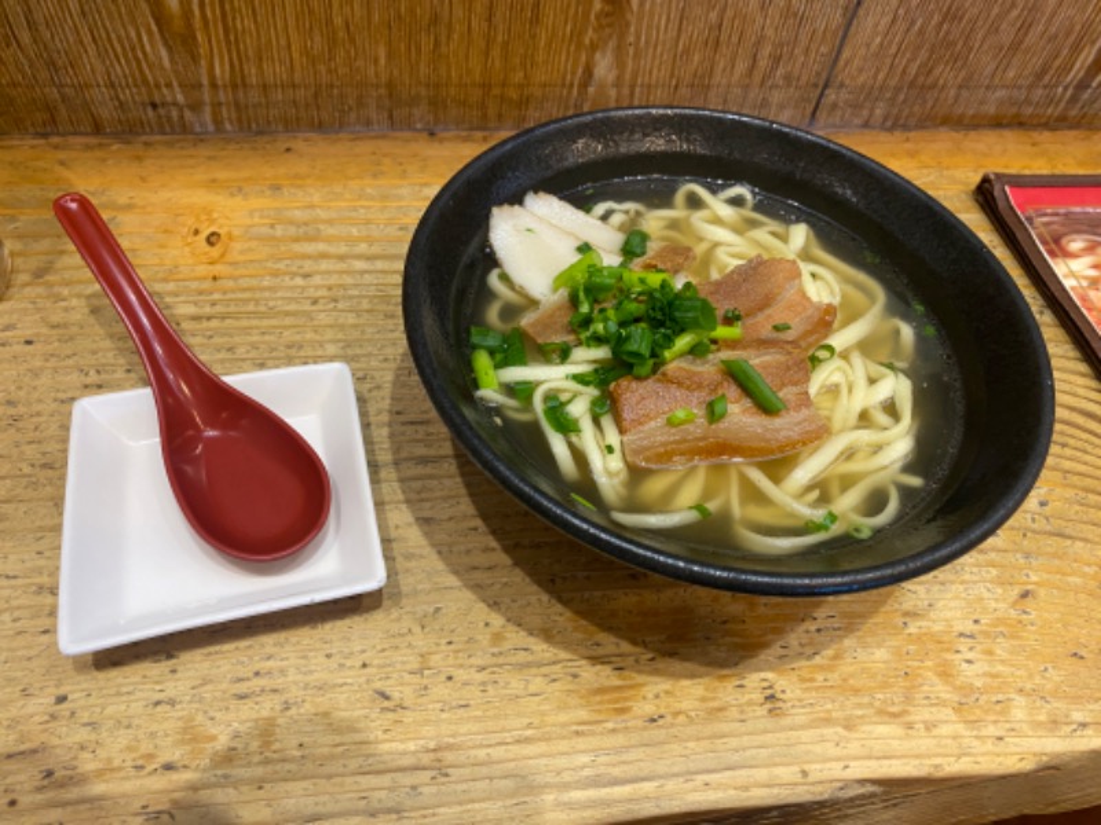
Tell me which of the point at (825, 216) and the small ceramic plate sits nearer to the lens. small ceramic plate
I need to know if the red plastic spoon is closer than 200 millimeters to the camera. no
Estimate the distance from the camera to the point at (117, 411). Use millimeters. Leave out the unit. 392
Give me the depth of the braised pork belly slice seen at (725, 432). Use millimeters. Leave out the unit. 391
